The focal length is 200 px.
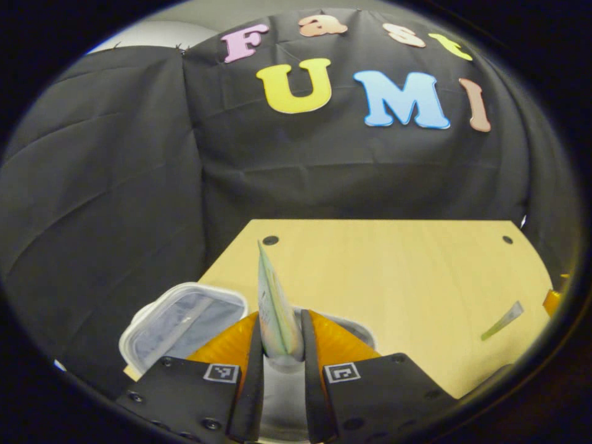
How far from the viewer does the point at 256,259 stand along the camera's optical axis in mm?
606

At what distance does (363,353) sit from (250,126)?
1089 mm

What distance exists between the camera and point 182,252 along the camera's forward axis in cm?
99.8

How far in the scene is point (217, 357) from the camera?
6.8cm

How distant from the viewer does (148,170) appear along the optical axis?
0.73 metres

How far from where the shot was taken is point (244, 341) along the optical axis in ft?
0.29

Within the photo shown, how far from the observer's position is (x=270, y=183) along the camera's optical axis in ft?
3.34

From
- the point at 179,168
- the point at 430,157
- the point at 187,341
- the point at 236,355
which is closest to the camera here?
the point at 236,355

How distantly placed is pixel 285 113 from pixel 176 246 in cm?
100.4

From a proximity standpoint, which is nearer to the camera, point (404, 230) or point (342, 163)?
point (404, 230)

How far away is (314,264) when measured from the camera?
54.4 centimetres

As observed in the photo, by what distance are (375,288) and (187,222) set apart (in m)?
1.07

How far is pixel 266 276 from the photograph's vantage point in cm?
12.3

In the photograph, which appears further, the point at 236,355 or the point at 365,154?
the point at 365,154

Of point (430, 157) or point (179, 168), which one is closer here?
point (430, 157)

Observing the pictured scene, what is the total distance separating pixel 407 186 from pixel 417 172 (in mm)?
91

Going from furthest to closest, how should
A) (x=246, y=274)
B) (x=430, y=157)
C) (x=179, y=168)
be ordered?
(x=179, y=168) → (x=430, y=157) → (x=246, y=274)

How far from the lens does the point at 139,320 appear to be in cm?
28.6

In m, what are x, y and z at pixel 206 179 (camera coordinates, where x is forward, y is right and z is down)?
(1.140, -0.572, -0.318)

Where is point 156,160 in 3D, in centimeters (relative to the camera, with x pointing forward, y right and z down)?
(77.5, -71.7, -36.8)

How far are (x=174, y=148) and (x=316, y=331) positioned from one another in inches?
46.70

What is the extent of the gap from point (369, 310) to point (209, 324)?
347 millimetres

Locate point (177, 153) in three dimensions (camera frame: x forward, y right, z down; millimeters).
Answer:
(911, -678, -457)
